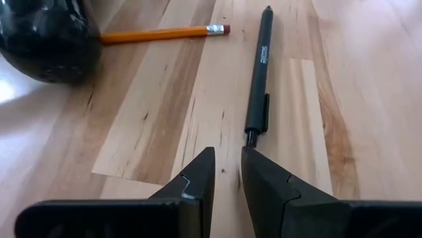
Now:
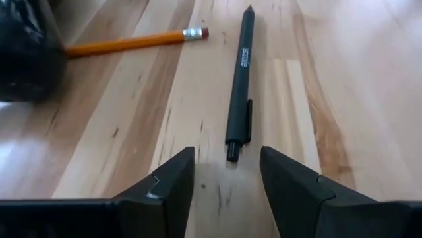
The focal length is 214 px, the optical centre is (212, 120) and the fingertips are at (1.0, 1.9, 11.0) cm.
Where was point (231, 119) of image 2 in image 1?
[250, 110]
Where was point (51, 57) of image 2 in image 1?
[91, 44]
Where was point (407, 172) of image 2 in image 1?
[403, 166]
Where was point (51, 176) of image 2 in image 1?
[91, 150]
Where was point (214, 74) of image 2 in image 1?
[234, 69]
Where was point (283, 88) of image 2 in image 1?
[297, 86]
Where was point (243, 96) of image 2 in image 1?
[261, 90]
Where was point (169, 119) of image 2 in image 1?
[193, 107]
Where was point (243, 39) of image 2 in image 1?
[262, 38]
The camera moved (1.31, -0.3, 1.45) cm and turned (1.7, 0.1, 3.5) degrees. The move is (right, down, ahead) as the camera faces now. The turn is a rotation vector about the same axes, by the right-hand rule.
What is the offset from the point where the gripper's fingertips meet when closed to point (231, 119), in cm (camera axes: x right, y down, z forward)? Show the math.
Same point in image 1: (250, 110)
Lens distortion: small
Without the rotation = (250, 110) rotated by (-1.7, -0.1, -3.5) degrees = (249, 114)
Parallax in x = 249 - 231 = 18 px
Pixels from centre = 249 - 212 = 37 px
Depth = (focal length · move right - pixels from centre · move ahead) / parallax = (214 · 1.31 - 37 · 1.45) / 18 = (280.34 - 53.65) / 18 = 226.69 / 18 = 12.6 cm
Right of the camera = (x - centre x) · depth / focal length = (231 - 212) · 12.6 / 214 = 1.1 cm
Down from the camera = (y - centre y) · depth / focal length = (119 - 120) · 12.6 / 214 = -0.1 cm
From the fingertips = (right, down, depth) - fingertips = (1.1, -0.1, 12.6) - (1.0, 1.9, 11.0) = (0.1, -2.0, 1.6) cm
Between the fingers? no
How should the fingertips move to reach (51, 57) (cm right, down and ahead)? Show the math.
Same point in image 1: (91, 44)
Lens distortion: small
Without the rotation = (91, 44) rotated by (-1.7, -0.1, -3.5) degrees = (87, 58)
Parallax in x = 87 - 51 = 36 px
Pixels from centre = 87 - 212 = -125 px
Depth = (focal length · move right - pixels from centre · move ahead) / parallax = (214 · 1.31 - (-125) · 1.45) / 36 = (280.34 - (-181.25)) / 36 = 461.59 / 36 = 12.8 cm
Right of the camera ≈ -9.8 cm
Down from the camera ≈ -3.8 cm
From the fingertips = (right, down, depth) - fingertips = (-9.8, -3.8, 12.8) - (1.0, 1.9, 11.0) = (-10.8, -5.7, 1.8) cm
Between the fingers? no
